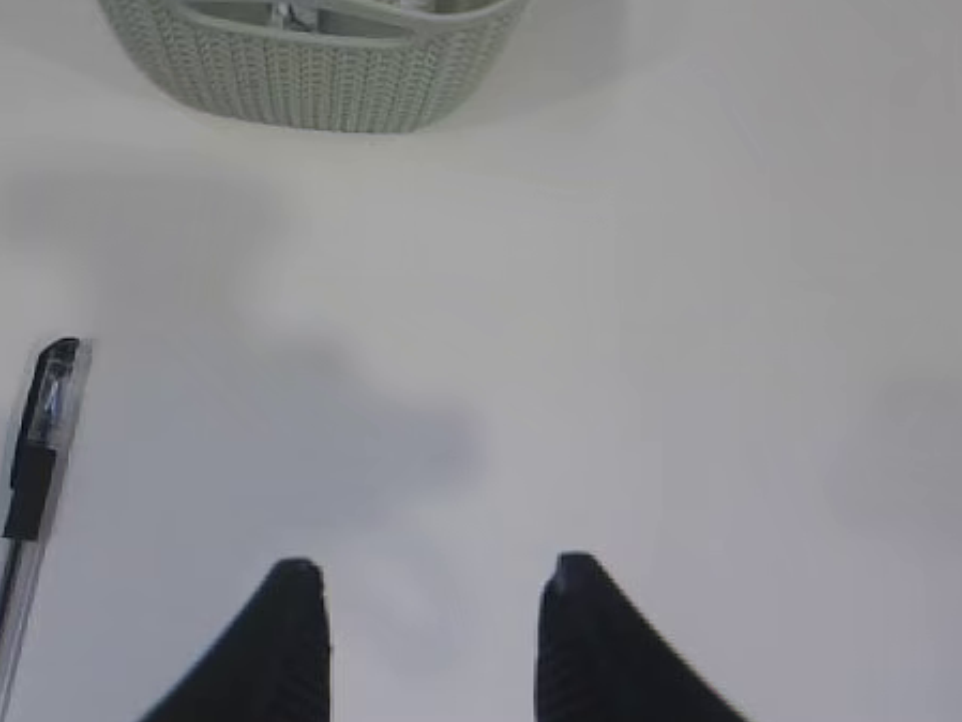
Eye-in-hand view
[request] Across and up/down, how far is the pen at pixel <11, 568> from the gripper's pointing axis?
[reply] 12.9 cm to the left, then 12.2 cm down
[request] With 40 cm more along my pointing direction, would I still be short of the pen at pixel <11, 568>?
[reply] no
